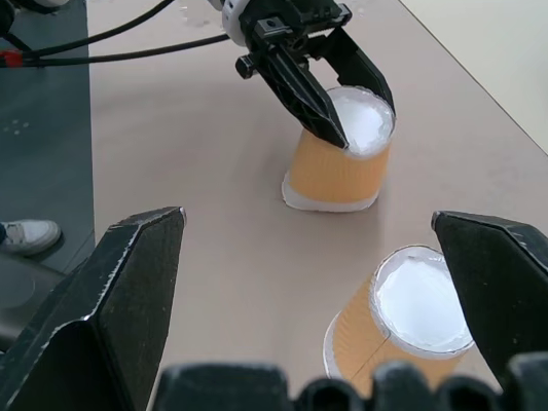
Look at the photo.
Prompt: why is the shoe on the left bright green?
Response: it's not green, it's whitish

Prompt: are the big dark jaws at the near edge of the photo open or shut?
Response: they're spread wide open.

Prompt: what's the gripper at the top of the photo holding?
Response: a cup with an orange-tan band

Prompt: Is the point at <257, 152> farther from the camera than the held cup at <342, 162>?
Response: Yes

